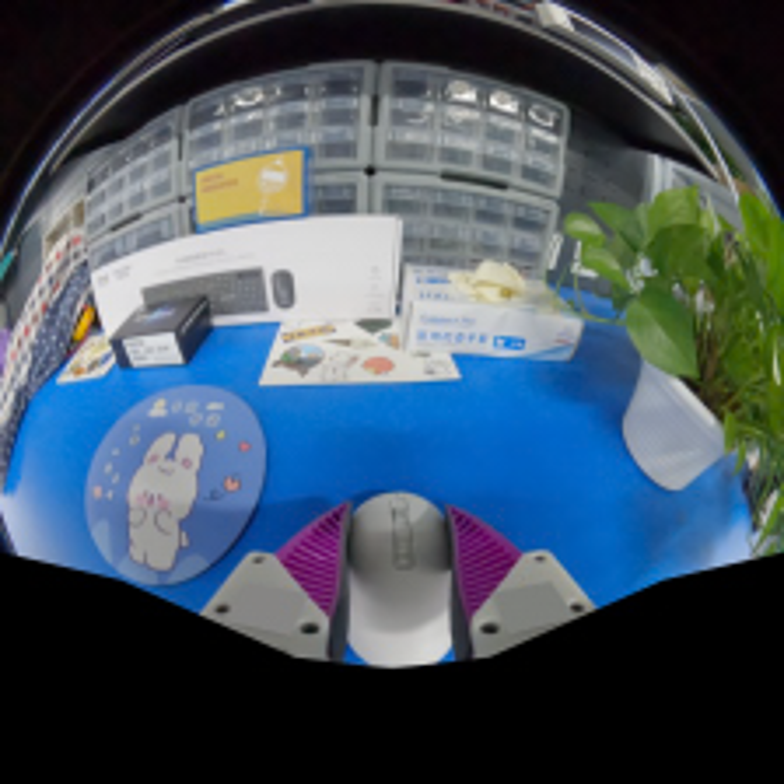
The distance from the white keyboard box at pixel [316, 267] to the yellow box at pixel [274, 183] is 0.121 m.
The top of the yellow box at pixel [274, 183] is 0.223 m above the tabletop.
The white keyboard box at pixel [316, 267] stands 0.131 m high.
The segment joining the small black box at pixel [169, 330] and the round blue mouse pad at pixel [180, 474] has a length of 0.181 m.
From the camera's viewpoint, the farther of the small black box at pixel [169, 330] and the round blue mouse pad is the small black box.
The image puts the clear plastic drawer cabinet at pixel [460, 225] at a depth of 0.382 m.
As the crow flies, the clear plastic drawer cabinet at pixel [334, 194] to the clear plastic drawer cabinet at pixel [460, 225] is 0.180 m.
